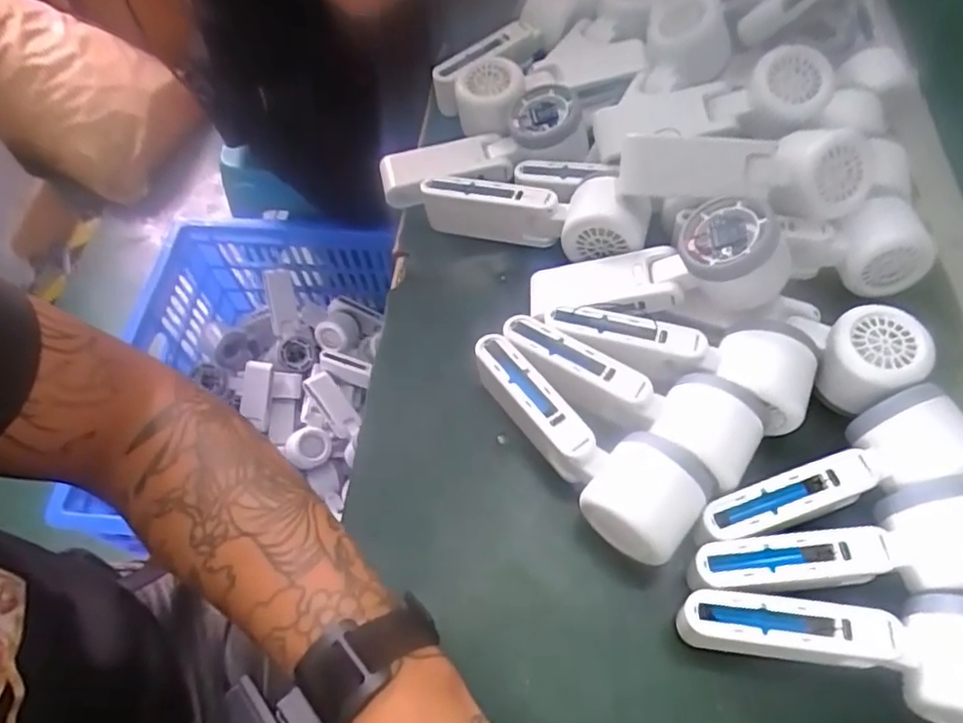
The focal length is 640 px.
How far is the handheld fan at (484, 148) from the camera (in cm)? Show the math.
Opposite edges: (380, 174), (583, 115)
True size ≈ 16.4 cm
Apparent size = √((583 - 380)² + (174 - 115)²) = 211 px
Depth = focal length · true size / apparent size = 640 · 16.4 / 211 = 49.7 cm
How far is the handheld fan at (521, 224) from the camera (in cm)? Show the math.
Opposite edges: (427, 220), (649, 217)
True size ≈ 16.2 cm
Apparent size = √((649 - 427)² + (220 - 217)²) = 222 px
Depth = focal length · true size / apparent size = 640 · 16.2 / 222 = 46.7 cm
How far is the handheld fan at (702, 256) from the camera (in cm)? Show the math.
Opposite edges: (534, 274), (792, 269)
True size ≈ 17.0 cm
Apparent size = √((792 - 534)² + (274 - 269)²) = 258 px
Depth = focal length · true size / apparent size = 640 · 17.0 / 258 = 42.2 cm
